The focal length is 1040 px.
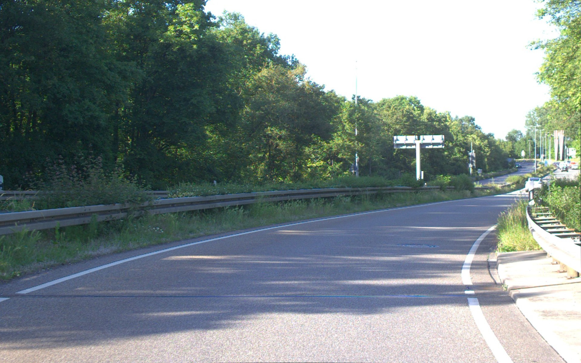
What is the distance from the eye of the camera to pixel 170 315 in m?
10.5

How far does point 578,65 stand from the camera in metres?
32.0

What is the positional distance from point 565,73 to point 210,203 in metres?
15.3

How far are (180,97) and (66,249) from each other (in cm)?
3485

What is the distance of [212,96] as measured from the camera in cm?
4892

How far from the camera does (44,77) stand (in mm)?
37402

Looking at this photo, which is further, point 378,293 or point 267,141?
point 267,141

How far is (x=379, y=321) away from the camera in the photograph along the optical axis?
10.7 meters

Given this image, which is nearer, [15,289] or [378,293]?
[15,289]

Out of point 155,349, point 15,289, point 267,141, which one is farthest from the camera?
point 267,141

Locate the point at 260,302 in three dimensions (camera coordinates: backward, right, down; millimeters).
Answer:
(-11642, -317, 1389)

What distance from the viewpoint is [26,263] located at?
45.1ft

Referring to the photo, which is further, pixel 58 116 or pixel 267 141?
pixel 267 141

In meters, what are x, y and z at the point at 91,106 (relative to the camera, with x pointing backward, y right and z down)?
(-39.01, -7.42, -2.69)

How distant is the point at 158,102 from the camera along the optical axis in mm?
49675

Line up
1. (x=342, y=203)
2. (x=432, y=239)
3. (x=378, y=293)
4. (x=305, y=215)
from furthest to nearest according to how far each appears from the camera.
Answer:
(x=342, y=203) → (x=305, y=215) → (x=432, y=239) → (x=378, y=293)

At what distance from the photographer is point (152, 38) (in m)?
49.7

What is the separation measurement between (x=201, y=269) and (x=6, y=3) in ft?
75.1

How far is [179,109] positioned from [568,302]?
3885cm

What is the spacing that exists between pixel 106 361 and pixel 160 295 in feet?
12.8

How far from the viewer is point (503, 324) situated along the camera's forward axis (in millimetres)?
10693

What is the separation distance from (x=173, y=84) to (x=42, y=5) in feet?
46.1

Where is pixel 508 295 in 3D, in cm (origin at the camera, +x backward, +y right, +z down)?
(-1329, 282, 150)
